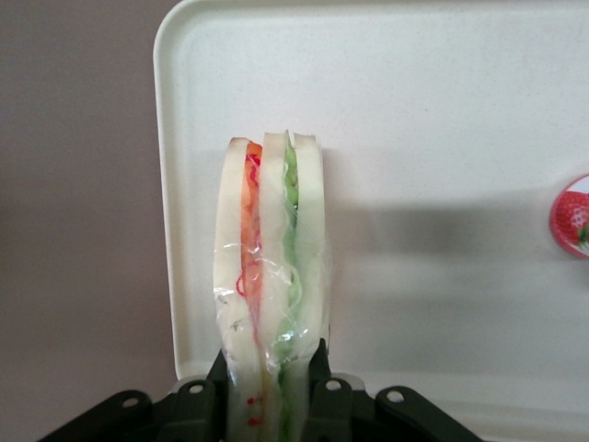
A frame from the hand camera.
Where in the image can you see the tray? (442, 121)
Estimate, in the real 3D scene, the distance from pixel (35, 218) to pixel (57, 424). 6.7 in.
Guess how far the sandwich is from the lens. 5.9 in.
